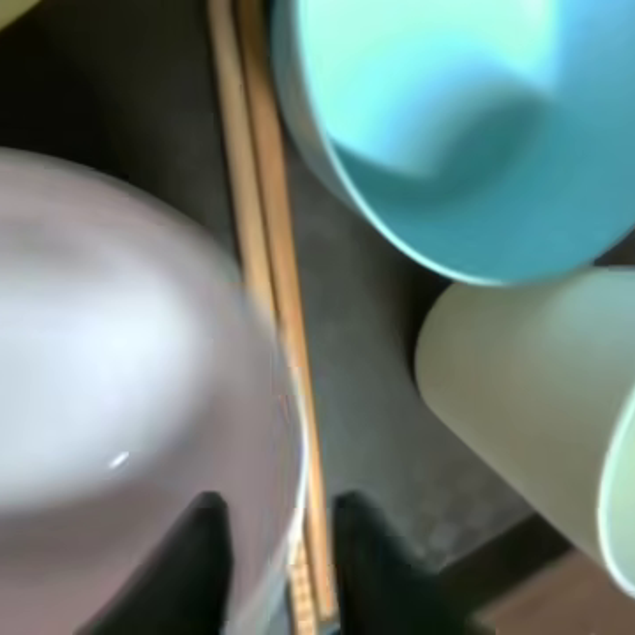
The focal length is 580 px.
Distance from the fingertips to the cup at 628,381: 0.08 metres.
